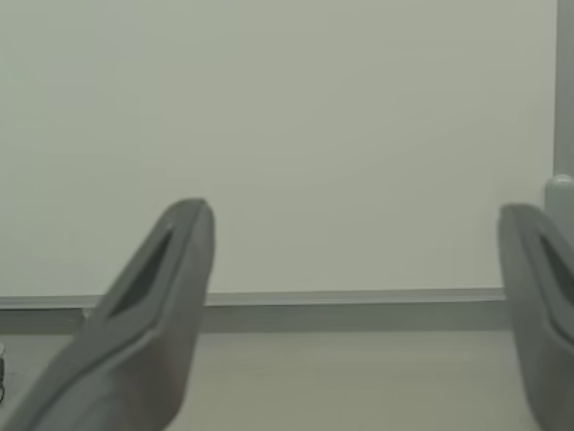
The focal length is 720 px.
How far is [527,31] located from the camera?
77.9cm

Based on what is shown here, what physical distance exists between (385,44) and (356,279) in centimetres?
31.5

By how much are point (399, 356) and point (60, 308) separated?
49.2cm

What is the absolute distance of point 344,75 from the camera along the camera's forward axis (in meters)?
0.84

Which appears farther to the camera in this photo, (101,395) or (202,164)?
(202,164)

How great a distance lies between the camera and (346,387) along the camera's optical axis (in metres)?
0.91

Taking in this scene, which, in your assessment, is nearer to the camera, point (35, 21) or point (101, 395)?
point (101, 395)

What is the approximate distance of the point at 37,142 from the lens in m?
0.94

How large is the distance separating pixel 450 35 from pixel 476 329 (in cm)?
40.4

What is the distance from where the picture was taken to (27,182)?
3.185ft

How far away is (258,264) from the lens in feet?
3.18

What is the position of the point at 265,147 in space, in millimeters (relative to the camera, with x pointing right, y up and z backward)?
(-26, 86, -893)

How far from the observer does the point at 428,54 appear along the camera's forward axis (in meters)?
0.81

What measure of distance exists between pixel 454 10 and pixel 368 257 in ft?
1.09

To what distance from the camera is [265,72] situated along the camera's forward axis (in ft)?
2.79

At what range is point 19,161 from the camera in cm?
95.8

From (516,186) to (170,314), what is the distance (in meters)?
0.82

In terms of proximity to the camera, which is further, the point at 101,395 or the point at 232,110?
the point at 232,110

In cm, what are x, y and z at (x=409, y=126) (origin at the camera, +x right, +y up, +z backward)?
(14.7, 10.7, -85.0)

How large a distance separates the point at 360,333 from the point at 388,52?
39.9cm

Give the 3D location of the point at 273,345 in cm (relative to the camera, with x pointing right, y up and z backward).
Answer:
(-1.8, -17.8, -100.8)
